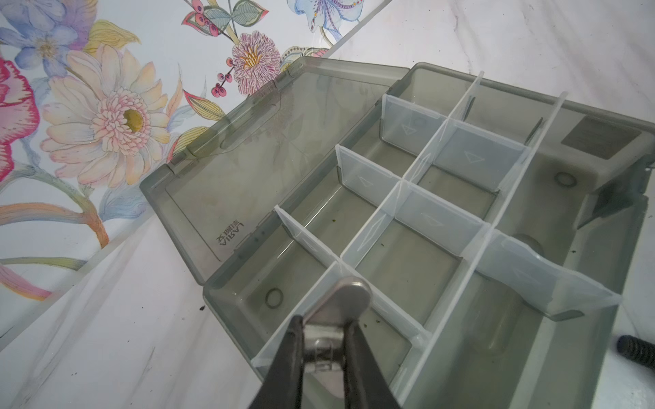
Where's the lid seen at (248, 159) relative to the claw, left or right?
Left.

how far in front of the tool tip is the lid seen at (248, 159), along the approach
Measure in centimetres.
21.9 cm.

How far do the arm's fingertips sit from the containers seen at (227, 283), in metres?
0.111 m.

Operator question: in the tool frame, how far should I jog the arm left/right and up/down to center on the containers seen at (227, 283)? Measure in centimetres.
Left: 7.3 cm, then down: 4.6 cm.

